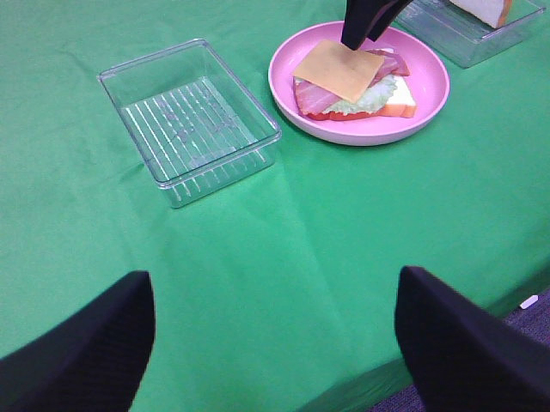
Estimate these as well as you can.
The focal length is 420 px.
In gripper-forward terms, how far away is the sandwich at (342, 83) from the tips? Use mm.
398 millimeters
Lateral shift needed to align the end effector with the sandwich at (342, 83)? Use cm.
8.5 centimeters to the right
